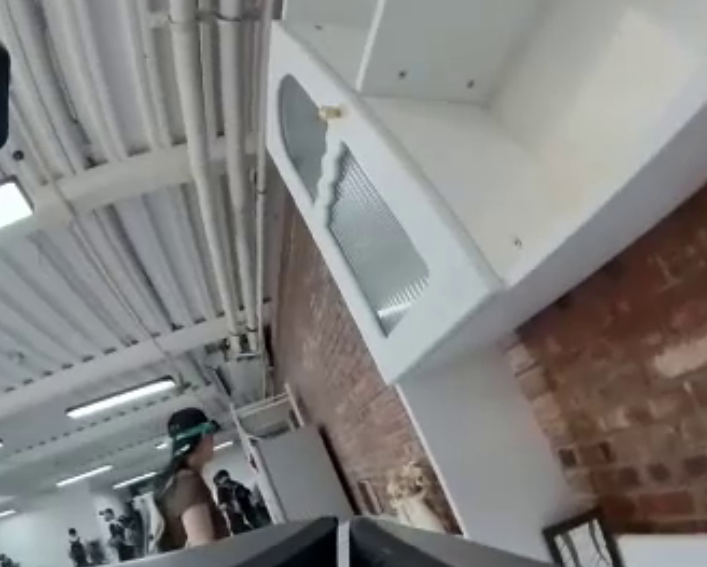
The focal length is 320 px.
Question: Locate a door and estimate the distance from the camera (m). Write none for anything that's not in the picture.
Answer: (376, 231), 0.47 m

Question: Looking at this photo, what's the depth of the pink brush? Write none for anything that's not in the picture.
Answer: none

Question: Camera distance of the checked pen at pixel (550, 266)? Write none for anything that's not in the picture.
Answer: none

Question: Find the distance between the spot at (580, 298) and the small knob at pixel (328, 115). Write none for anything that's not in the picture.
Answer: 0.50 m or so.

